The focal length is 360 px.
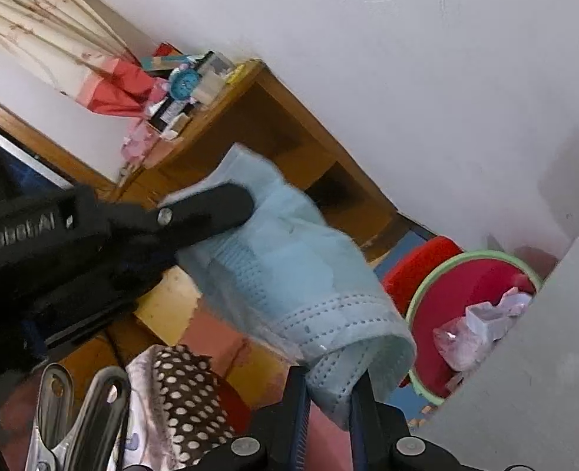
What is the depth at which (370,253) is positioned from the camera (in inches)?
49.30

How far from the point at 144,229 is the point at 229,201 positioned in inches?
1.41

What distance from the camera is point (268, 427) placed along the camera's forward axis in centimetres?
8.6

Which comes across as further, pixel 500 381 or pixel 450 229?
pixel 450 229

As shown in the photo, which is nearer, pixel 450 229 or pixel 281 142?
pixel 450 229

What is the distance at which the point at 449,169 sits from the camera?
577 mm

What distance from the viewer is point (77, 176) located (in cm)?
170.1

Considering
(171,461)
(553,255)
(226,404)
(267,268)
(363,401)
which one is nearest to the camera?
(363,401)

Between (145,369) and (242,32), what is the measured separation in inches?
39.91

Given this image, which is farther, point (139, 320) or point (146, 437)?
point (139, 320)

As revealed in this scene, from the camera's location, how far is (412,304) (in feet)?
1.830

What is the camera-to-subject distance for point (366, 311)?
0.119 meters

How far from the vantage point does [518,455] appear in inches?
5.26

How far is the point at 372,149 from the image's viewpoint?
823 mm

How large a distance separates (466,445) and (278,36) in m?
0.671

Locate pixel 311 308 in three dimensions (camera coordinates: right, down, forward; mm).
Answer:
(7, 25, 121)

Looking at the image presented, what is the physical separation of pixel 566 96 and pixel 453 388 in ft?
1.471

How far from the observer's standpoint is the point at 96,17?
1324mm

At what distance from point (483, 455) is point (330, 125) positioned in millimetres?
853

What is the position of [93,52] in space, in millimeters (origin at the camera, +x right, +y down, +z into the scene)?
(-873, -825, 1284)

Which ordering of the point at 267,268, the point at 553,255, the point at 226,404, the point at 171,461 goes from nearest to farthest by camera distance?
the point at 267,268 < the point at 553,255 < the point at 171,461 < the point at 226,404

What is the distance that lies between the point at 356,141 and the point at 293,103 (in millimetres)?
197

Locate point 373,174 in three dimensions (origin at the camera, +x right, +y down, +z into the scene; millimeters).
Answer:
(235, -179, 1015)
